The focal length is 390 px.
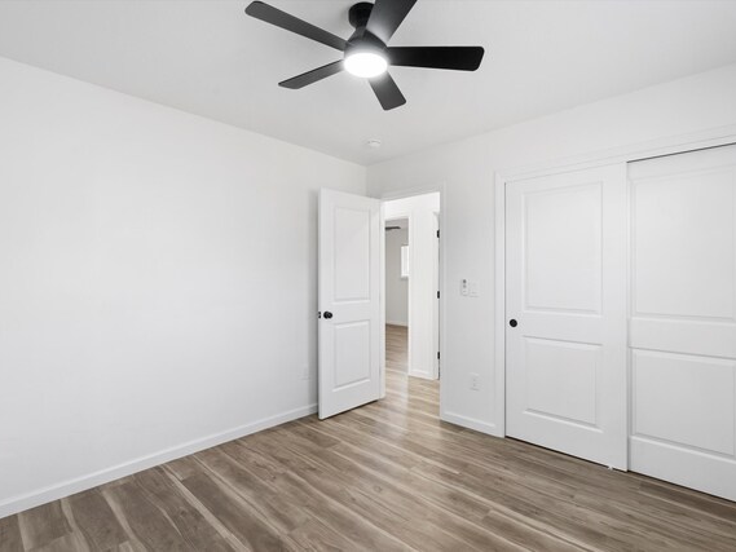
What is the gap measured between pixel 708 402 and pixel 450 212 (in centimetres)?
220

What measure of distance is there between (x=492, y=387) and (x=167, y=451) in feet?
8.21

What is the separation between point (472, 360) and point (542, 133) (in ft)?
6.21

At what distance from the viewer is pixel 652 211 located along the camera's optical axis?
8.05ft

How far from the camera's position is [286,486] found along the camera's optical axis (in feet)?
8.00

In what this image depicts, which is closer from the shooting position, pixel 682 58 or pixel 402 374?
pixel 682 58

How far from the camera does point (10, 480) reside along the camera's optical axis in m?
2.22

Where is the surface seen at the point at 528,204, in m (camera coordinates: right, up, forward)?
(1.26, 0.56, 2.98)

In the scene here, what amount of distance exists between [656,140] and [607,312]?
45.2 inches

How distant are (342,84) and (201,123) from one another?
1.22 metres

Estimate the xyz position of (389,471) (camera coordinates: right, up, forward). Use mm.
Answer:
(153, -1319, 2599)

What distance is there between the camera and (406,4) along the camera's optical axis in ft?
4.60

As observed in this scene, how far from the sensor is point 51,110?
2.34 metres

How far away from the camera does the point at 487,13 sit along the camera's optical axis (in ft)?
5.68

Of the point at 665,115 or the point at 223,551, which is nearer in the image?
the point at 223,551

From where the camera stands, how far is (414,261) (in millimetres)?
4947

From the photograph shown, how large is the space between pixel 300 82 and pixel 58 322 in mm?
2003

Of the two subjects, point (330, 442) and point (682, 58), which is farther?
point (330, 442)

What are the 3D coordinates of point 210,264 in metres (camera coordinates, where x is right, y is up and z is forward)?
(-1.21, 0.09, 3.03)

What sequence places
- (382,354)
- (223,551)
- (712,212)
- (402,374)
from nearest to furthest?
1. (223,551)
2. (712,212)
3. (382,354)
4. (402,374)

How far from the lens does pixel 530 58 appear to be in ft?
6.88

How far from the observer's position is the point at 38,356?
230 centimetres

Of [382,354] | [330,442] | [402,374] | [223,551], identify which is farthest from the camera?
[402,374]
